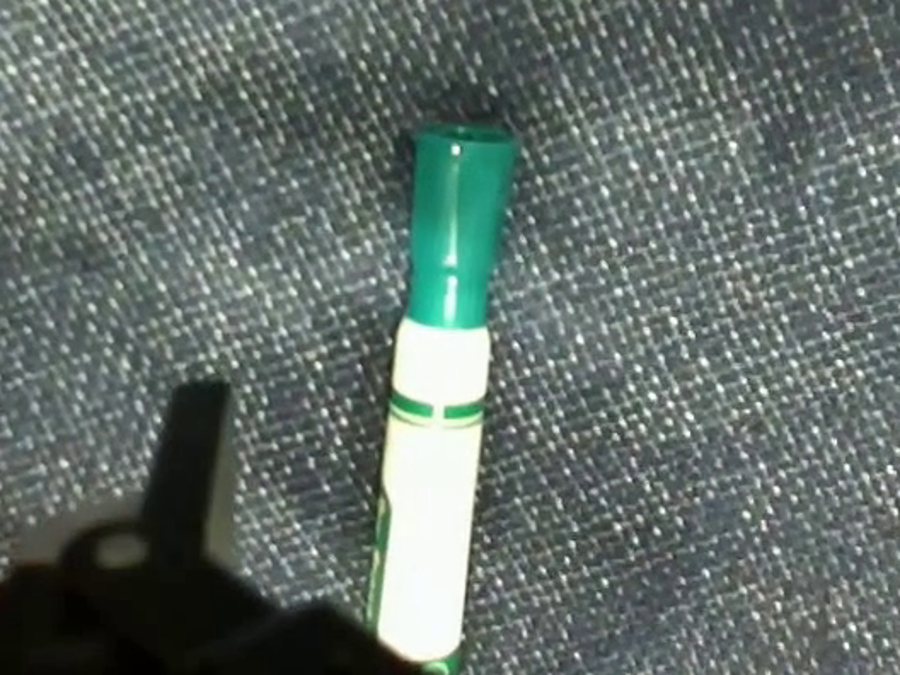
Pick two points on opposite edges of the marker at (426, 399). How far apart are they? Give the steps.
Actual size ≈ 1.6 cm
Edge pixels: (390, 396), (483, 406)
Size in pixels = √((483 − 390)² + (406 − 396)²) = 94 px
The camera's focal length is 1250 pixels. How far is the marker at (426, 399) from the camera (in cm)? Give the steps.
Distance from the camera = focal length × actual size ÷ size in pixels = 1250 × 1.6 ÷ 94 = 21.3 cm
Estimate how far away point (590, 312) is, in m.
0.230
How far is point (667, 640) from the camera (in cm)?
25.3
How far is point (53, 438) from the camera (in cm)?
23.7
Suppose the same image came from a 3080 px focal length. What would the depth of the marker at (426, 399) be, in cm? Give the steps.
Distance from the camera = focal length × actual size ÷ size in pixels = 3080 × 1.6 ÷ 94 = 52.4 cm
